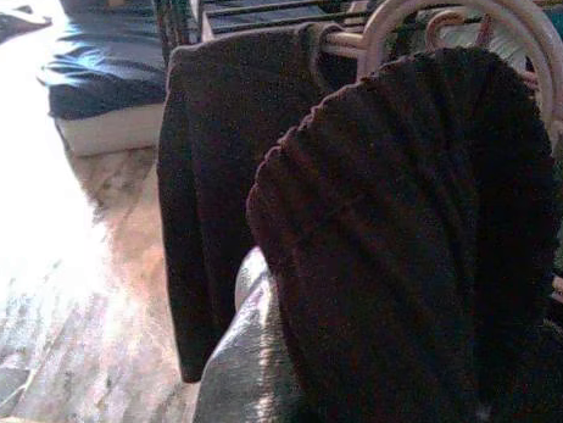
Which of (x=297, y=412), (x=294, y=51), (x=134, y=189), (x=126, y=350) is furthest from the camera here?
(x=134, y=189)

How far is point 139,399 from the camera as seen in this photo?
84.8cm

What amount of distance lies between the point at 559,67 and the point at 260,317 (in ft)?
0.448

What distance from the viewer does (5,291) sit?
3.369 ft

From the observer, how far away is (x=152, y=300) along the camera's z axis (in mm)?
1015

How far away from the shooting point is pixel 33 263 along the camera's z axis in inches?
42.82

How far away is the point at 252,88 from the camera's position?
187 millimetres

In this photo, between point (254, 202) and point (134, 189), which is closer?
point (254, 202)

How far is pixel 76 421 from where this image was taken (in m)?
0.818

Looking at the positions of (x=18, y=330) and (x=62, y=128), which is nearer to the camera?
(x=18, y=330)

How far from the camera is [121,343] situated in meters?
0.935

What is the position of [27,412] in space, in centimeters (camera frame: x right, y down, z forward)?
(-43.2, 34.2, 82.9)

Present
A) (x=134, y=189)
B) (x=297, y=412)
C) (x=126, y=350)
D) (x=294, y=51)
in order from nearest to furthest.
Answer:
1. (x=297, y=412)
2. (x=294, y=51)
3. (x=126, y=350)
4. (x=134, y=189)

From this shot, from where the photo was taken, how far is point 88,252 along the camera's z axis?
111.6cm

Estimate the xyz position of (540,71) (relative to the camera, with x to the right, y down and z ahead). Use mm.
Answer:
(80, -43, 155)

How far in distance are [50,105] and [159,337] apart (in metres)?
0.686

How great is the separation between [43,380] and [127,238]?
37.5cm

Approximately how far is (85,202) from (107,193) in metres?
0.060

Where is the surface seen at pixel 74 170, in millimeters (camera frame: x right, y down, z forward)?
(-555, -111, 1345)

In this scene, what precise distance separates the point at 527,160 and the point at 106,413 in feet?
2.939

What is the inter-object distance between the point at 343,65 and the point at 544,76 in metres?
0.063

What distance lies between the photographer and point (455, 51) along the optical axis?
0.064 meters
